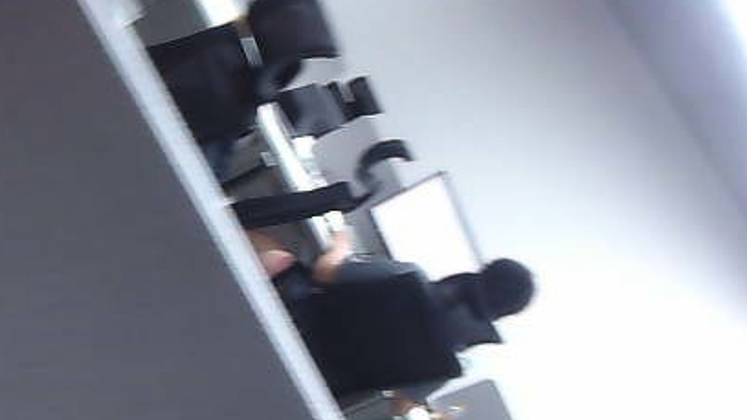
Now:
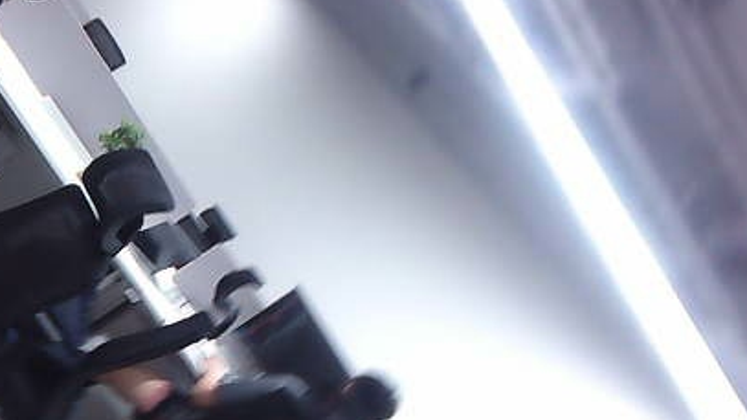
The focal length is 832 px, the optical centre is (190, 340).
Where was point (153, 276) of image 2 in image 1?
[292, 141]
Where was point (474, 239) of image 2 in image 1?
[646, 144]
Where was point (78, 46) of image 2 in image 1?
out of view
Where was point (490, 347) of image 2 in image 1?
[641, 264]
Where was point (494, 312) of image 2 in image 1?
[653, 227]
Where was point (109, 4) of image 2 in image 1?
out of view
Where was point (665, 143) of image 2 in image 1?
out of view
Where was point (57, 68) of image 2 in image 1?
out of view
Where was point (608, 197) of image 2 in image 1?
out of view
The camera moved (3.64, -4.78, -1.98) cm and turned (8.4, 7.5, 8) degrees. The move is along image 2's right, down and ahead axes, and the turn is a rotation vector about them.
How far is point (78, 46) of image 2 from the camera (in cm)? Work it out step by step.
Same point in image 1: out of view, so can't triangulate
Estimated depth ≈ 348.7 cm
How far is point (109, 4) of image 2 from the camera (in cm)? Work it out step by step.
Same point in image 1: out of view, so can't triangulate
Estimated depth ≈ 477.9 cm
